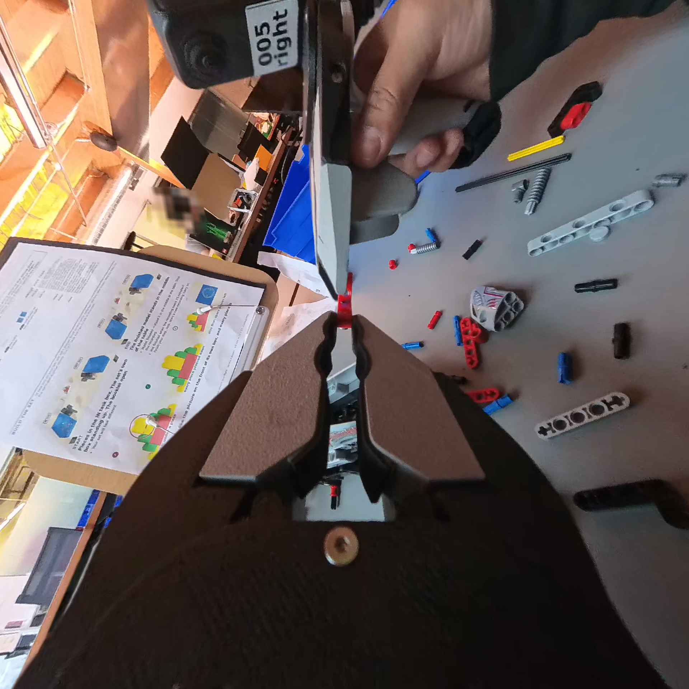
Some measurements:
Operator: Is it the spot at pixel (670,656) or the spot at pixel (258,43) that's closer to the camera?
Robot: the spot at pixel (670,656)
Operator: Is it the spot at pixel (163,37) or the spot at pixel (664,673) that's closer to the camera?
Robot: the spot at pixel (664,673)
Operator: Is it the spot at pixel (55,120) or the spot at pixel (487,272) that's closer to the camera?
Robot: the spot at pixel (487,272)
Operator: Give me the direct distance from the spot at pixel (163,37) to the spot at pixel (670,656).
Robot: ~334 millimetres
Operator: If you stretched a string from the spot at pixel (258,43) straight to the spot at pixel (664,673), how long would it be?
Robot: ~329 millimetres
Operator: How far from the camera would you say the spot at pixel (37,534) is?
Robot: ~3740 millimetres
